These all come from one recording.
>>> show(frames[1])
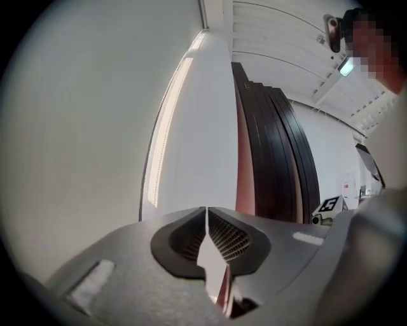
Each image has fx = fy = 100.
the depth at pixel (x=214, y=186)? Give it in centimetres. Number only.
22.7

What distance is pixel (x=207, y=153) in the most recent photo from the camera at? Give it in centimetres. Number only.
24.6

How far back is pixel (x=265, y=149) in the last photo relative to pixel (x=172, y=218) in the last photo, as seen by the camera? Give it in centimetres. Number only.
29.7

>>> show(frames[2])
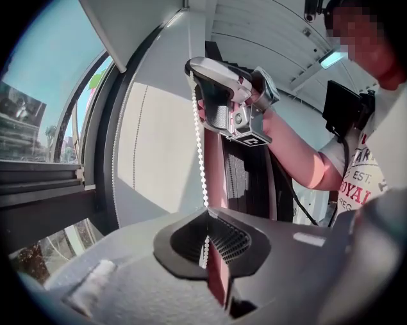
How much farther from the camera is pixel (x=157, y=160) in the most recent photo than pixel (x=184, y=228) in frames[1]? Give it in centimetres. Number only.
15.7

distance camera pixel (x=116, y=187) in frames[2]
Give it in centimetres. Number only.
20.8

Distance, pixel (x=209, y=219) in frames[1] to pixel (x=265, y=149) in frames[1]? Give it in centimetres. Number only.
39.9

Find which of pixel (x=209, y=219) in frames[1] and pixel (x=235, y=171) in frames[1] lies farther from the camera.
pixel (x=235, y=171) in frames[1]

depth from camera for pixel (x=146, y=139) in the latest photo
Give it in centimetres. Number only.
22.6

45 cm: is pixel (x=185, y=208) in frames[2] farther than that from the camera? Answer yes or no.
no

